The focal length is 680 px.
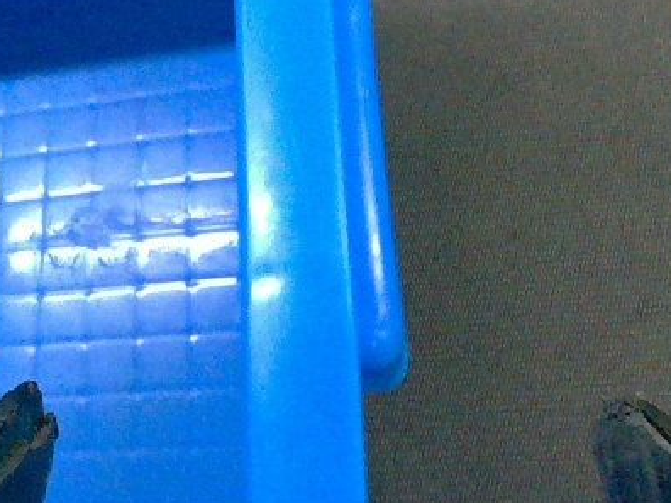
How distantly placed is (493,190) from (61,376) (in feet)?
0.613

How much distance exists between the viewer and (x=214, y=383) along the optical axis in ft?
0.804

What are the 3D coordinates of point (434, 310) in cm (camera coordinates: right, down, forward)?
(3.8, 2.3, 26.8)

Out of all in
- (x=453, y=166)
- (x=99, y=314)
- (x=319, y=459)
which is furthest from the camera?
(x=453, y=166)

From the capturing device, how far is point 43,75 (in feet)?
0.968

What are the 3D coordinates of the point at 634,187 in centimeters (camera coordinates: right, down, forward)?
(11.9, -2.6, 28.4)

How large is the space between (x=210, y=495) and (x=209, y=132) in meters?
0.144

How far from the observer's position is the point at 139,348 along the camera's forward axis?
9.87 inches

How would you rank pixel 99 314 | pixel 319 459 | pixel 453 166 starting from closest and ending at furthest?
pixel 319 459
pixel 99 314
pixel 453 166

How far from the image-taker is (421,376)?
0.260 m

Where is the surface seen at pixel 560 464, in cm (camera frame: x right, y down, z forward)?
(7.9, 7.6, 24.8)

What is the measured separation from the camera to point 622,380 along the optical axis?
0.258 meters

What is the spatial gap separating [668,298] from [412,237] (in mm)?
97

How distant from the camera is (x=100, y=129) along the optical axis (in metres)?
0.284

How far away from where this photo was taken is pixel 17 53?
30.0 centimetres

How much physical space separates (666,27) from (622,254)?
0.111m

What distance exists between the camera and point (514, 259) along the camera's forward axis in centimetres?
27.5

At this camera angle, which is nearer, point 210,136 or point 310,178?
point 310,178

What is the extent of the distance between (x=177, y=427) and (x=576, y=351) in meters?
0.150

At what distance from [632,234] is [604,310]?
34 millimetres

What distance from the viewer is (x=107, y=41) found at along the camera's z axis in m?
0.298

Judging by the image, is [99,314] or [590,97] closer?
[99,314]

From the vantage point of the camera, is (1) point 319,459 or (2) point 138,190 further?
(2) point 138,190
